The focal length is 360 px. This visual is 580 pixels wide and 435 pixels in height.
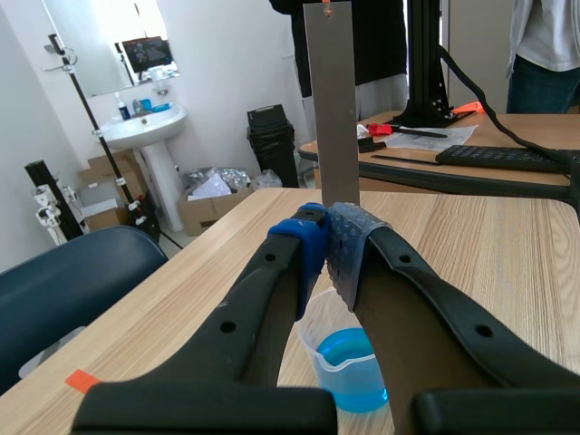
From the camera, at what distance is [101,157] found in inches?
91.50

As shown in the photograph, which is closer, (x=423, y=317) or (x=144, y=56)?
(x=423, y=317)

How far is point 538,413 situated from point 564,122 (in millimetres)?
1035

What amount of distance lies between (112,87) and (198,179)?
0.912 metres

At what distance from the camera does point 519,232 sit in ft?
1.665

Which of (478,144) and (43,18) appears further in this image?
(43,18)

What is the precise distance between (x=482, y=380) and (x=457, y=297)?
2.0 cm

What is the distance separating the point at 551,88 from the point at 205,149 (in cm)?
206.4

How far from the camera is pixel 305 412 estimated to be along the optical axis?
0.045m

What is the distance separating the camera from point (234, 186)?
2.231 metres

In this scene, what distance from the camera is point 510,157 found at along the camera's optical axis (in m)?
0.648

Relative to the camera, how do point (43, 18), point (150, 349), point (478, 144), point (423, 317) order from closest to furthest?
point (423, 317) → point (150, 349) → point (478, 144) → point (43, 18)

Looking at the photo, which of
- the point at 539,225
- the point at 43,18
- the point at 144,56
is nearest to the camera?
the point at 539,225

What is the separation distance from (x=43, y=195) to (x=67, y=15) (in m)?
1.349

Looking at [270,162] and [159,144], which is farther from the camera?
[270,162]

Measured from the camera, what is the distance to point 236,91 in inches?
100.05

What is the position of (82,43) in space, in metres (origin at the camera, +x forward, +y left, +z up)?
(2.253, 1.348, 1.151)

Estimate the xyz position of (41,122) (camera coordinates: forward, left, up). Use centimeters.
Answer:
(206.8, 147.7, 59.4)

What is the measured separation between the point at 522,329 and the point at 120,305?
0.520 meters

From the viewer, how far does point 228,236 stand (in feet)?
2.169

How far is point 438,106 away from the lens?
1021mm

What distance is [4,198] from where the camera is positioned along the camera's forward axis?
1690mm

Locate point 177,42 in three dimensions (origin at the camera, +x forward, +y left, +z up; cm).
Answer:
(234.1, 76.6, 120.5)
